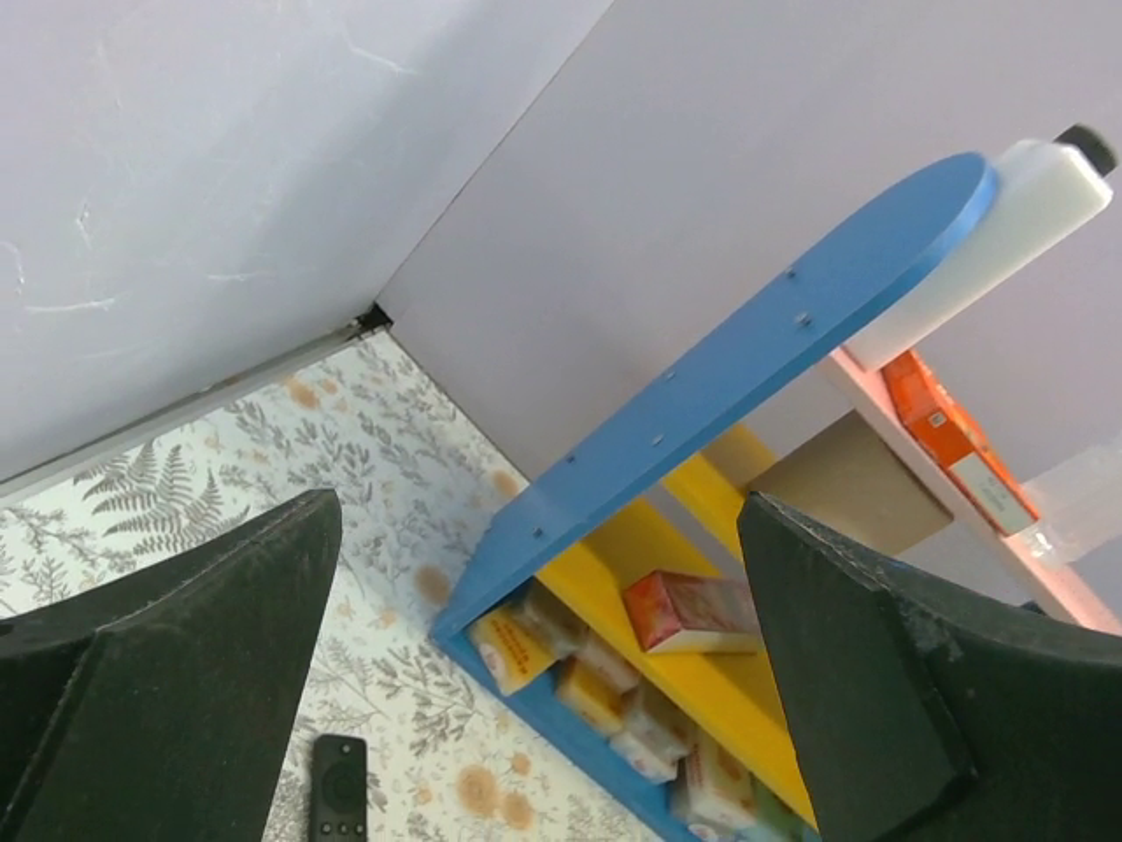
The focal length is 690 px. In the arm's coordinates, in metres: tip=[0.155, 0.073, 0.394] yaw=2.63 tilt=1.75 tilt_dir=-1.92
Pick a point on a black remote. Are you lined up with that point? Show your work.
Black remote: at (344, 784)
Going straight down, the gripper lands: below the image
Offset right in the image: about 0.143 m
Offset up in the image: about 0.117 m
Image right, in the arm's axes = (cos(yaw), sin(yaw)) = (cos(2.63), sin(2.63)) = (-0.872, 0.490)
Image up, in the arm's axes = (-sin(yaw), cos(yaw)) = (-0.490, -0.872)
Move = offset right * image right + offset up * image up = 0.143 * (-0.872, 0.490) + 0.117 * (-0.490, -0.872) = (-0.182, -0.032) m
New position = tip + move = (0.155, 0.073) + (-0.182, -0.032) = (-0.027, 0.041) m
Length of the move = sqrt((-0.182)^2 + (-0.032)^2) = 0.185 m
Lined up (within 0.02 m)? 0.185 >= 0.02, so no
